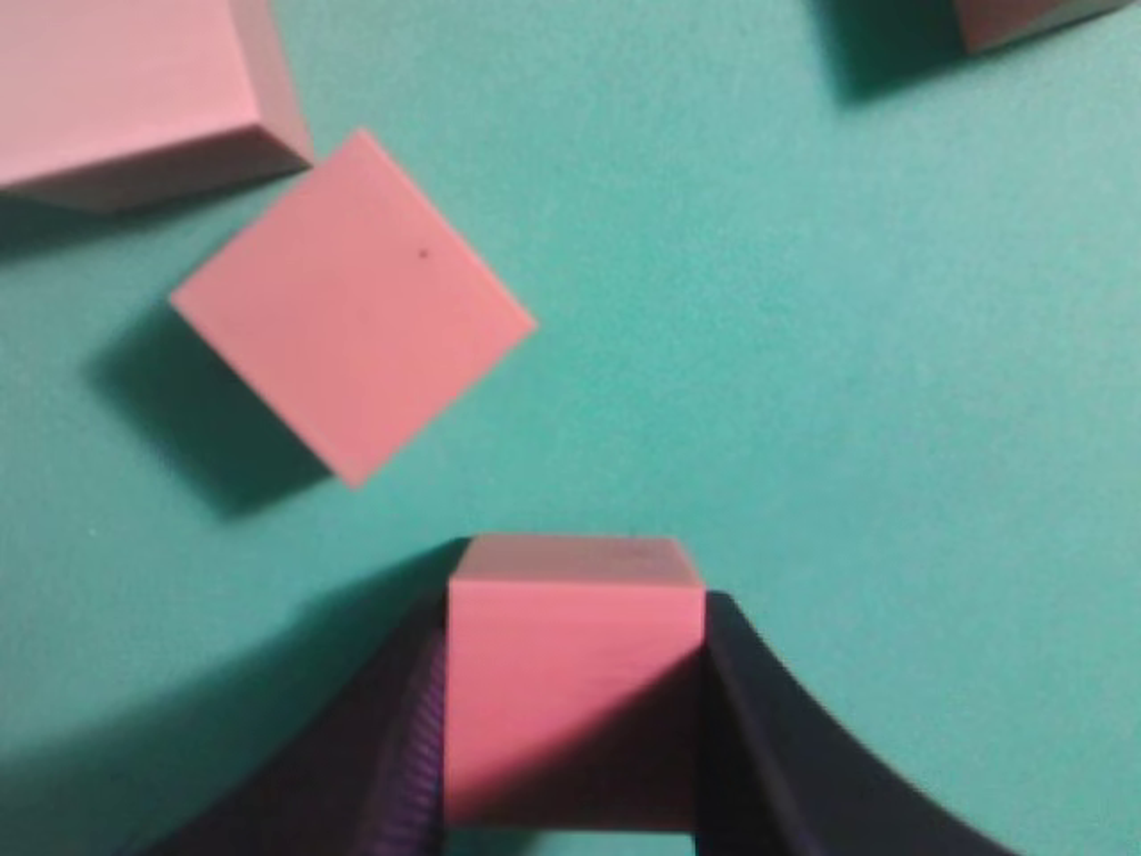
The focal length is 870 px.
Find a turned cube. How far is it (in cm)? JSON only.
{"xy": [352, 304], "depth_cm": 10.1}
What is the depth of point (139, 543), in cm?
13.1
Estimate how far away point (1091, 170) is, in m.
0.136
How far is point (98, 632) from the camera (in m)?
0.132
